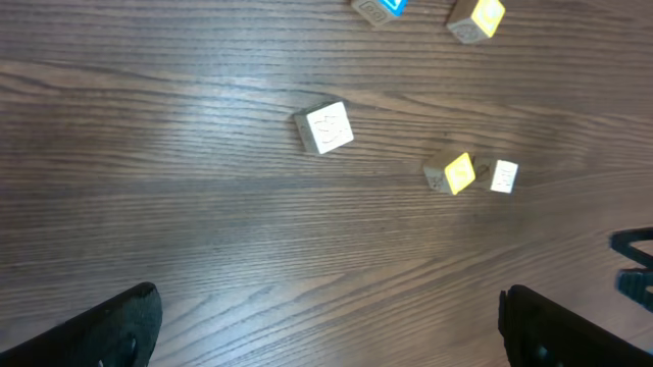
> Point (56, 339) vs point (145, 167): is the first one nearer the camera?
Yes.
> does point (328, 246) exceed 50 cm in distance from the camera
No.
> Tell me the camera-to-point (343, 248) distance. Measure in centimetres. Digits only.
30.0
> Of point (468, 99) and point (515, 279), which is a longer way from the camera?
point (515, 279)
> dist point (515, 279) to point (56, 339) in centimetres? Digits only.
46.6
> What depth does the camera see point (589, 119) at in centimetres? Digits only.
41.9
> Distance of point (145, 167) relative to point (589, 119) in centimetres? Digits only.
50.3
